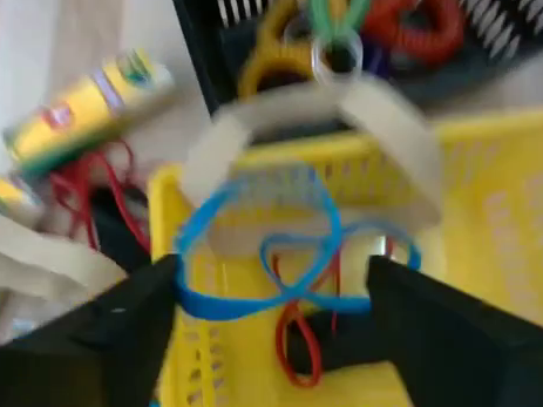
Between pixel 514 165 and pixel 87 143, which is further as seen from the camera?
pixel 87 143

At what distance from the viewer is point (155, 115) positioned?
0.212 metres

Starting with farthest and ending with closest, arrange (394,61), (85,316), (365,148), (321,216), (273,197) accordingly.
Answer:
(394,61)
(321,216)
(273,197)
(365,148)
(85,316)

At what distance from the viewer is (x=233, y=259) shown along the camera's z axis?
0.613 feet

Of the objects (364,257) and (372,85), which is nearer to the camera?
(372,85)

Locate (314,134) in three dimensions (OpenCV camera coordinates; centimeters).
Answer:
(1.7, -2.7, 15.1)

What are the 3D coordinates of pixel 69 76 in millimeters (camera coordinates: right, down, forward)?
(-124, -78, 222)

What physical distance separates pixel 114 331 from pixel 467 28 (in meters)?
0.227

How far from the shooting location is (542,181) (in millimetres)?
149

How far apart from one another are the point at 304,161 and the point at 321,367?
0.090 meters

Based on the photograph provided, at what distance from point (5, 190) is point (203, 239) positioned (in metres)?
0.101

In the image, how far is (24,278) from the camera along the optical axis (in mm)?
166

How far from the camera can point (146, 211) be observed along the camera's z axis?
0.189 meters

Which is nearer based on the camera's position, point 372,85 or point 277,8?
point 372,85

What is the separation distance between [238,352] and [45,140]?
5.69 inches

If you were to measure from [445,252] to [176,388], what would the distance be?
0.437 ft

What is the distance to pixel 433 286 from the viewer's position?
0.085m

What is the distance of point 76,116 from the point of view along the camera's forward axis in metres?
0.190

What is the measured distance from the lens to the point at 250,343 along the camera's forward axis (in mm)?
177

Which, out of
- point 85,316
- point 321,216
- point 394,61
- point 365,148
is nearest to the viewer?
point 85,316

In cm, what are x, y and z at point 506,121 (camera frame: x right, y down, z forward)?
(8.2, -2.9, 14.0)

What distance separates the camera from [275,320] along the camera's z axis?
0.179 m

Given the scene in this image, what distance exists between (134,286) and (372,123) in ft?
0.321
